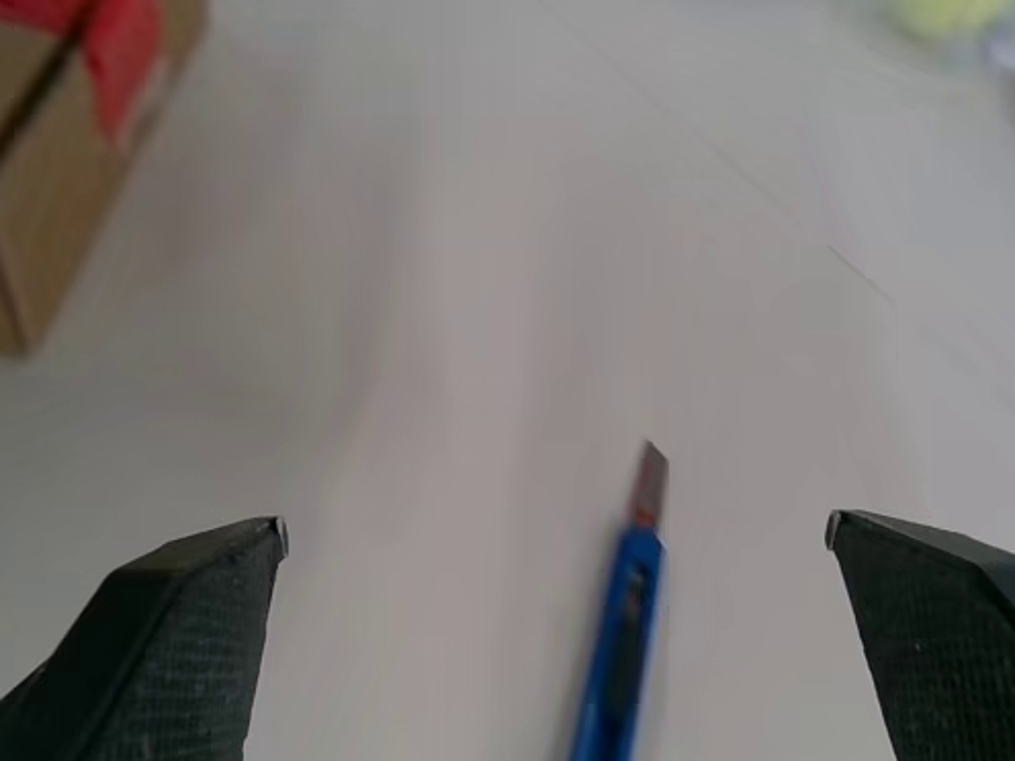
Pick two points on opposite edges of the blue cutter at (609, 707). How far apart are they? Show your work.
True span ≈ 1.4 cm
Endpoints: (581, 703), (639, 713)
Span in the image = √((639 - 581)² + (713 - 703)²) = 59 px
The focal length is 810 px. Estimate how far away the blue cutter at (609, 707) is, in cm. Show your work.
Depth = focal length · true span / span in the image = 810 · 1.4 / 59 = 19.2 cm
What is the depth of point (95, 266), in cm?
22.3
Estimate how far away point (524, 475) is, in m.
0.231
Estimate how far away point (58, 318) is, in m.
0.212
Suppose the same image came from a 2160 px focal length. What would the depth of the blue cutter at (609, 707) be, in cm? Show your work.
Depth = focal length · true span / span in the image = 2160 · 1.4 / 59 = 51.3 cm
